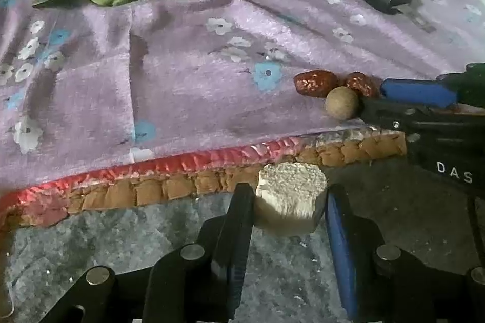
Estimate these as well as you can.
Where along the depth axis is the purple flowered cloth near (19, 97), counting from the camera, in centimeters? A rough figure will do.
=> I'd estimate 17 cm.
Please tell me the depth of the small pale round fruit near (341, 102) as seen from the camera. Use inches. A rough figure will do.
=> Roughly 8 in from the viewpoint.
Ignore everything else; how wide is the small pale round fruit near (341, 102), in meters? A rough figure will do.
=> About 0.02 m, judging by the image.
